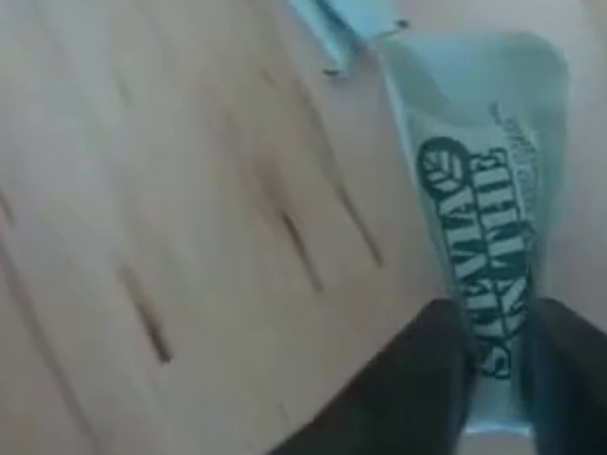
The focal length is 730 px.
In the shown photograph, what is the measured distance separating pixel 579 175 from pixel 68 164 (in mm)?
79

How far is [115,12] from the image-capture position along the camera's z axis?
0.116m

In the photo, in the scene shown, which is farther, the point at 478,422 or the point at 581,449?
the point at 478,422

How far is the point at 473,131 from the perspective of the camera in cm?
9.7

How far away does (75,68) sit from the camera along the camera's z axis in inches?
4.64

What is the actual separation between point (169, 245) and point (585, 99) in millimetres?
68

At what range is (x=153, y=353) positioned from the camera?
4.69 inches

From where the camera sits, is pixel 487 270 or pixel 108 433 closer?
pixel 487 270

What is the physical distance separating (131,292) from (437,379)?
0.193 feet

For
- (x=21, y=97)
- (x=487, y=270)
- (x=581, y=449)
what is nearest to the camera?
(x=581, y=449)

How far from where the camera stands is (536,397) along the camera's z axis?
0.094 m

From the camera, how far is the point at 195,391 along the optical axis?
0.118 meters

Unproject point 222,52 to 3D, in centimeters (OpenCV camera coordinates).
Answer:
(-1.2, -2.7, 11.4)

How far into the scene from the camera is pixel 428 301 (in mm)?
111

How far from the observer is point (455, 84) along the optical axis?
97mm

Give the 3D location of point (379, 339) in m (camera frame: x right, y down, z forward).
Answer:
(0.012, 0.017, 0.113)

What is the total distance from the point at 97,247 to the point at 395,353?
56 mm

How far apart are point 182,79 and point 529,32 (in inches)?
2.10

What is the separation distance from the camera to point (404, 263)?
0.365 feet

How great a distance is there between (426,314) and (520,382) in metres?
0.018

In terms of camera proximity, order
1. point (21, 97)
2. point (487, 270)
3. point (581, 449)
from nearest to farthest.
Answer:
point (581, 449)
point (487, 270)
point (21, 97)

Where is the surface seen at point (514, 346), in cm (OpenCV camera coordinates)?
(3.0, 1.7, 10.0)
